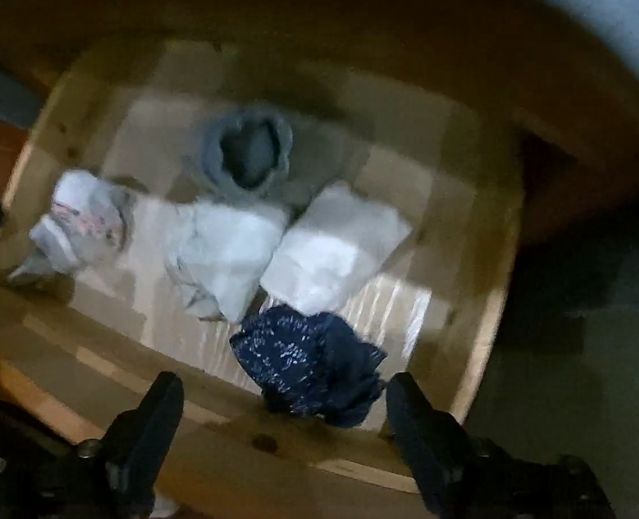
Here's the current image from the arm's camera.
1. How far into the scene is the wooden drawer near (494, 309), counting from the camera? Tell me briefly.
The depth is 18.2 cm.
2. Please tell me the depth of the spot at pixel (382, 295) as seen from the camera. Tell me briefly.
Somewhere near 25.2 cm.
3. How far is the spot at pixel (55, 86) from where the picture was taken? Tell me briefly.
I'd estimate 21.6 cm.
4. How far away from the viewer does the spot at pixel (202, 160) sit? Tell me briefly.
The camera is 18.4 cm from the spot at pixel (202, 160).
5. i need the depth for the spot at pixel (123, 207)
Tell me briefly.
It's about 26.0 cm away.
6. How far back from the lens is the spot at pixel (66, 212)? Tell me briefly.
The camera is 21.6 cm from the spot at pixel (66, 212).
